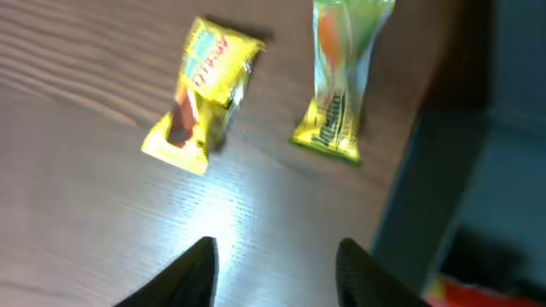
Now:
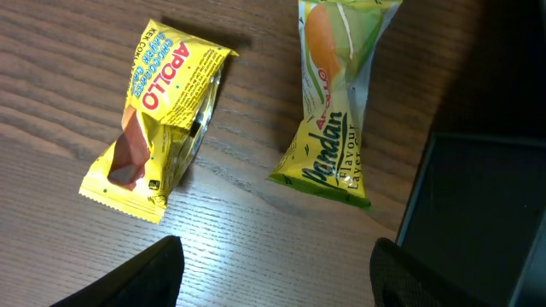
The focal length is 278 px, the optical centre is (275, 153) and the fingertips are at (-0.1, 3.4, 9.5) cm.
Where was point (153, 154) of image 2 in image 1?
[200, 121]
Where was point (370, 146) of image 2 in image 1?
[369, 120]
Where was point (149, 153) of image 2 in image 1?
[197, 121]
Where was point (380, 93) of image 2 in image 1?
[379, 77]
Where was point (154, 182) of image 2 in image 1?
[200, 143]
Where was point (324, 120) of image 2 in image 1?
[329, 97]
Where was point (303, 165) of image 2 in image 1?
[312, 131]
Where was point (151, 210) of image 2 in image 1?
[196, 164]
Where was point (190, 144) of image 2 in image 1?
[225, 116]
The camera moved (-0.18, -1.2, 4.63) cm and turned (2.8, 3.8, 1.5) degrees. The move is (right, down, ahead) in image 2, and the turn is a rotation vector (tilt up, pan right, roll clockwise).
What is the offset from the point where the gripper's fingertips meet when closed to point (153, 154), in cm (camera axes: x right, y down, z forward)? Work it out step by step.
Same point in image 1: (200, 121)
Lens distortion: small
Corrected for the turn = (200, 121) rotated by (-2.8, -3.8, -1.5) degrees = (180, 136)
Shift in x = 180 - 153 = 27 px
Pixels from centre = 180 - 275 = -95 px
Depth = (focal length * move right - pixels from centre * move ahead) / shift = (278 * (-0.18) - (-95) * 4.63) / 27 = (-50.04 - (-439.85)) / 27 = 389.81 / 27 = 14.4 cm
Right of the camera = (x - centre x) * depth / focal length = (153 - 275) * 14.4 / 278 = -6.3 cm
Down from the camera = (y - centre y) * depth / focal length = (154 - 153) * 14.4 / 278 = 0.1 cm
From the fingertips = (right, down, depth) - fingertips = (-6.3, 0.1, 14.4) - (-0.1, 3.4, 9.5) = (-6.2, -3.3, 4.9) cm
If I closed now, would that point be between the fingertips? no
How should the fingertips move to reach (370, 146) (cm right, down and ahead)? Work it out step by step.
Same point in image 1: (369, 120)
Lens distortion: small
Corrected for the turn = (369, 120) rotated by (-2.8, -3.8, -1.5) degrees = (348, 132)
Shift in x = 348 - 370 = -22 px
Pixels from centre = 348 - 275 = 73 px
Depth = (focal length * move right - pixels from centre * move ahead) / shift = (278 * (-0.18) - 73 * 4.63) / (-22) = (-50.04 - 337.99) / (-22) = -388.03 / (-22) = 17.6 cm
Right of the camera = (x - centre x) * depth / focal length = (370 - 275) * 17.6 / 278 = 6.0 cm
Down from the camera = (y - centre y) * depth / focal length = (146 - 153) * 17.6 / 278 = -0.4 cm
From the fingertips = (right, down, depth) - fingertips = (6.0, -0.4, 17.6) - (-0.1, 3.4, 9.5) = (6.1, -3.8, 8.1) cm
If I closed now, would that point be between the fingertips? no
